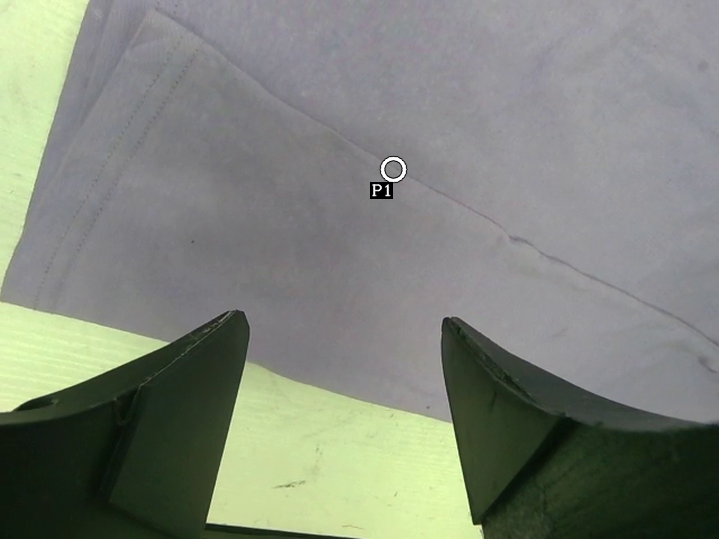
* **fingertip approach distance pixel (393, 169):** 0.089 m
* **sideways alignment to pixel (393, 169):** 0.021 m right
